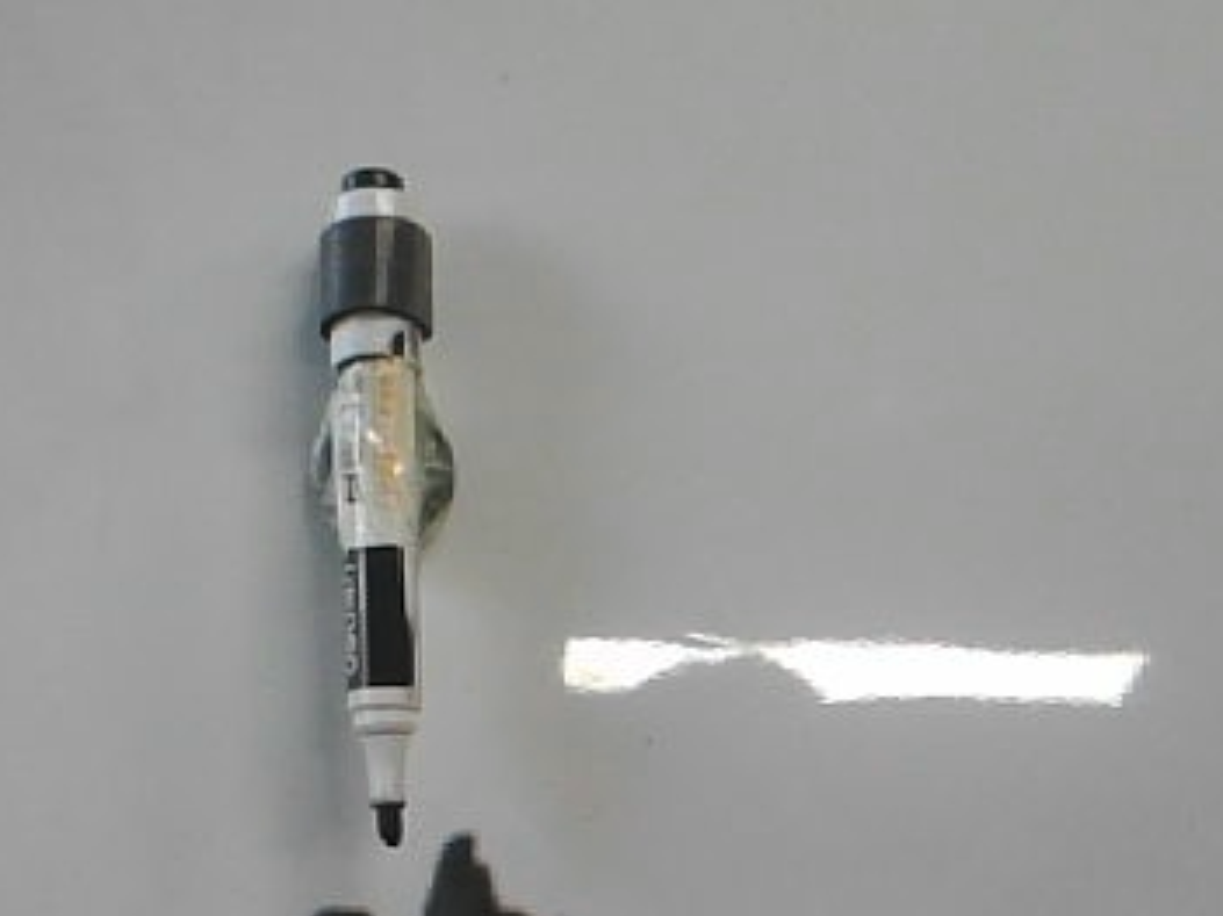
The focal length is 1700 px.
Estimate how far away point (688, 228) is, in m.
0.370
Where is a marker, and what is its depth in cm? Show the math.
Location: (381, 451)
Edges: (383, 172), (383, 841)
Apparent size = 841 - 172 = 669 px
Real size ~ 13.6 cm
Depth = focal length * real size / apparent size = 1700 * 13.6 / 669 = 34.6 cm
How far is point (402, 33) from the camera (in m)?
0.377
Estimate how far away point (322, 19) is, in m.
0.378
